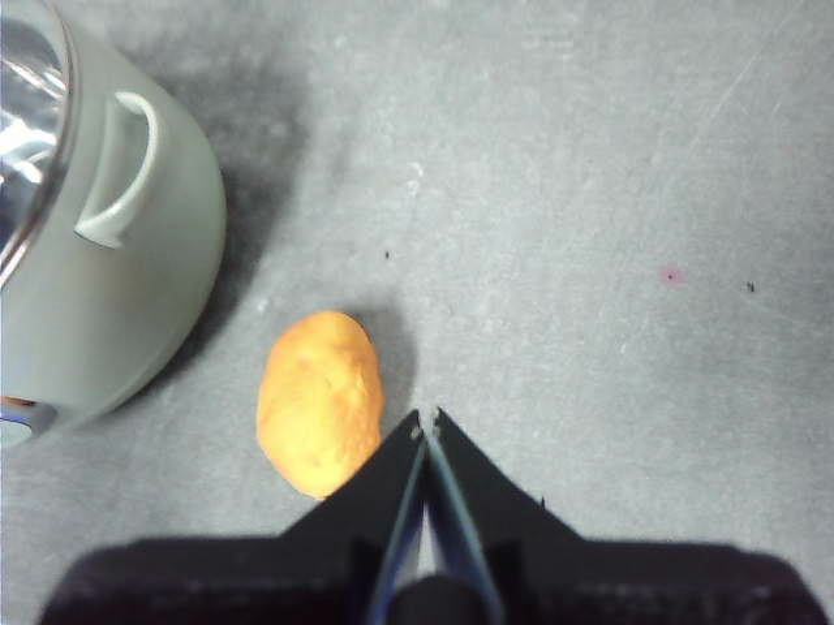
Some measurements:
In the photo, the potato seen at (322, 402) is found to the left of the gripper.
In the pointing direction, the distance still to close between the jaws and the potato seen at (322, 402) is 0.131 m.
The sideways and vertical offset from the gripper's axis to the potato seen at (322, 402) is 0.050 m to the left and 0.071 m down.
